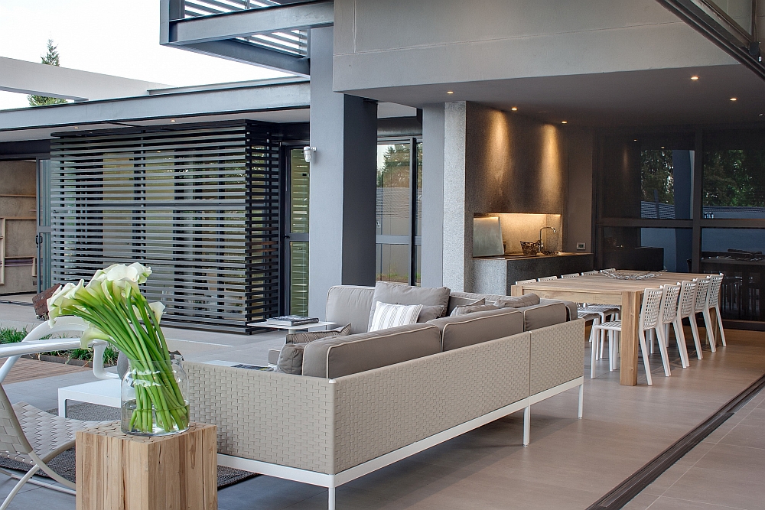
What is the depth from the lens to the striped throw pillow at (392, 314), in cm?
575.8
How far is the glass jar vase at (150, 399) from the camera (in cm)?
313.3
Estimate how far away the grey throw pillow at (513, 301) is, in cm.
552.3
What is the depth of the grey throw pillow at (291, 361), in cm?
361.5
